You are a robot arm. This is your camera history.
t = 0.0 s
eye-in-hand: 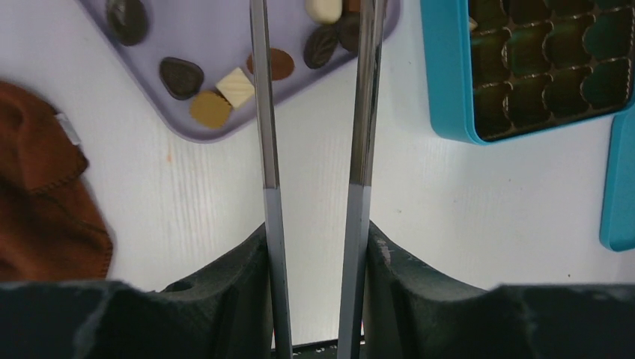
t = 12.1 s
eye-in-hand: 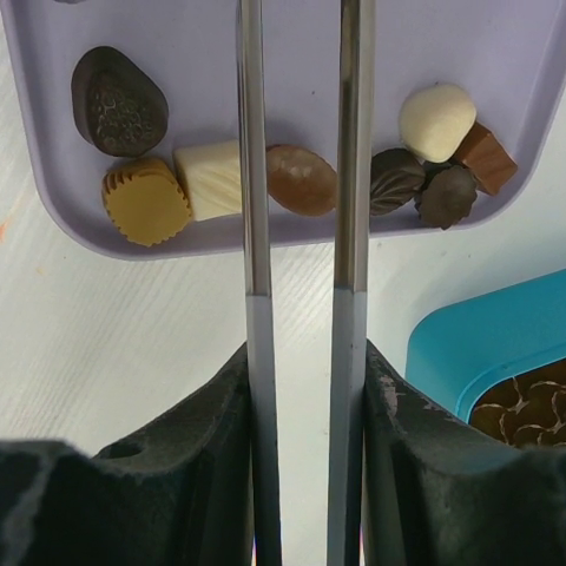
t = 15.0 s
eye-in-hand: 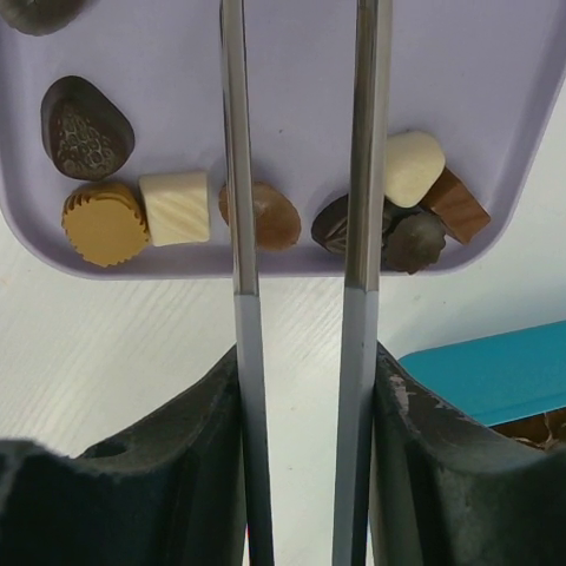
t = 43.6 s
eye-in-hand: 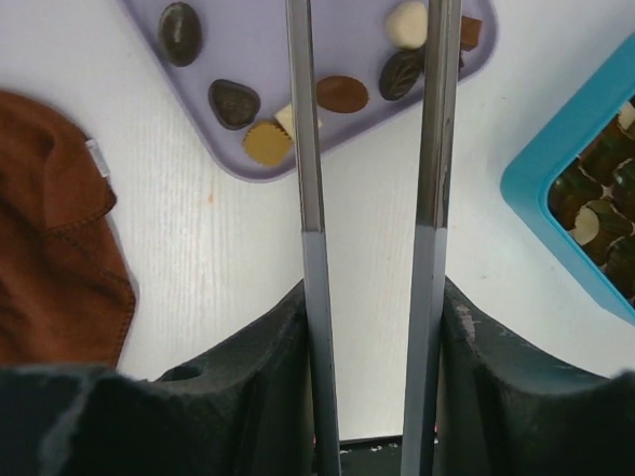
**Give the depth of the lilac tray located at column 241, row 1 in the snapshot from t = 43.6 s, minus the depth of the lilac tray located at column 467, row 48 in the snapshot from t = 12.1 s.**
0.083 metres

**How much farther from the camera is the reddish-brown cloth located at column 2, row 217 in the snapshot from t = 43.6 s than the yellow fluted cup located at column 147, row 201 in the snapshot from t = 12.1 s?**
0.101 metres

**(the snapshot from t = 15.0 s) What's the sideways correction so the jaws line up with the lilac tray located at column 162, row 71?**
left by 0.052 metres

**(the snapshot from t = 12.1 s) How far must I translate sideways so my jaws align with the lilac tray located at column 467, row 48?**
right by 0.067 metres

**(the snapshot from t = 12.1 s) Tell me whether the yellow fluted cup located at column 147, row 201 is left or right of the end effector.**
left

